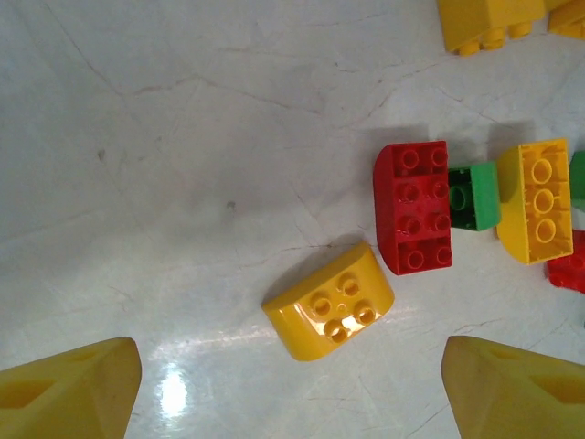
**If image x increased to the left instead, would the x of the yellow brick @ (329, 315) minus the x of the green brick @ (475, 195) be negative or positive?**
positive

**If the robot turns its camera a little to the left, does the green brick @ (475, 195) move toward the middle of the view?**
no

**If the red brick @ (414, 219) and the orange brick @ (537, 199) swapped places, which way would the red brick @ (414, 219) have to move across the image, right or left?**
right

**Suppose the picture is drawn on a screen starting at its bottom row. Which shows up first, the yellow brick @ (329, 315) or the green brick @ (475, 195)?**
the yellow brick

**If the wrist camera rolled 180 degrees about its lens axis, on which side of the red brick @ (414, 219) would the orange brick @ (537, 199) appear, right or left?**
left

